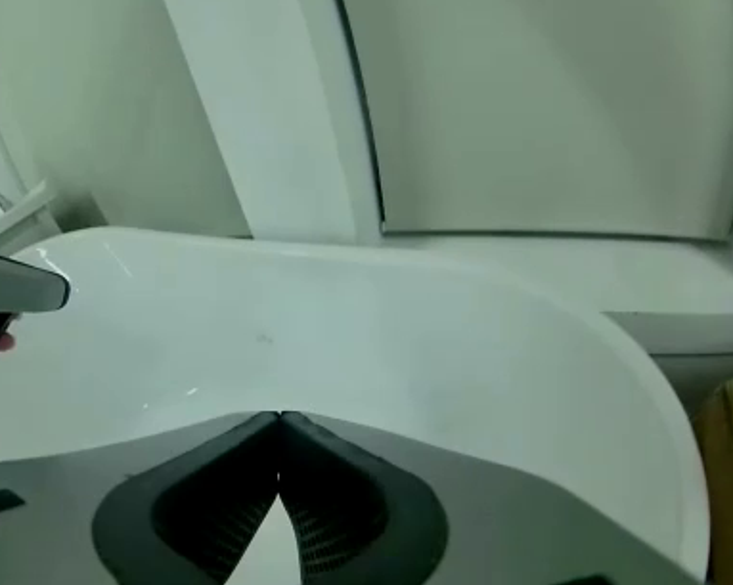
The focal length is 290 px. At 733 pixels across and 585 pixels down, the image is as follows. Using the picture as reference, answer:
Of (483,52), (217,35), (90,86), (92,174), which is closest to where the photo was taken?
(217,35)

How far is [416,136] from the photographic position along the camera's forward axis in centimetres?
49.0

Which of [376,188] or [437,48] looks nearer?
[437,48]

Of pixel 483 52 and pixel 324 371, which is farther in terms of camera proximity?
pixel 324 371

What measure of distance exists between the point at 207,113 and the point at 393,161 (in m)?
0.34

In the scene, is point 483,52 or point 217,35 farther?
point 483,52

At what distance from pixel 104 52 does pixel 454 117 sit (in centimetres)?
88.2

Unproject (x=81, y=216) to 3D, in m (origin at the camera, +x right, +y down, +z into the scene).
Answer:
(-1.211, -0.326, 0.824)

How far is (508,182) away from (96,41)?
3.475 feet

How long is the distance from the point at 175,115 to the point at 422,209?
62.2cm

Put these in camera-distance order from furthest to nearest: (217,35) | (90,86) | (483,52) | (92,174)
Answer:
(92,174) → (90,86) → (483,52) → (217,35)

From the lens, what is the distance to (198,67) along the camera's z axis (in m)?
0.32

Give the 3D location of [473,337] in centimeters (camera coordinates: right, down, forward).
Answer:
(15.8, 6.6, 43.5)

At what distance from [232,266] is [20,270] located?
1.440 feet

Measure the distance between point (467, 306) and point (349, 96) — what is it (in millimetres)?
370

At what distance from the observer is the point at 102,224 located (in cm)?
82.1

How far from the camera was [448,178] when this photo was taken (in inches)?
20.84

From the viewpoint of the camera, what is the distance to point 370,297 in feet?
1.54

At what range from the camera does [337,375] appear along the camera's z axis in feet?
1.85

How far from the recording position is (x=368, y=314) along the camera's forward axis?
484mm

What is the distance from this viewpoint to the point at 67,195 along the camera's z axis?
0.76 metres

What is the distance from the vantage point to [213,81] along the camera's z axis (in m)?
0.33

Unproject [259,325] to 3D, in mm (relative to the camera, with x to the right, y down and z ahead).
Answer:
(-221, 73, 572)
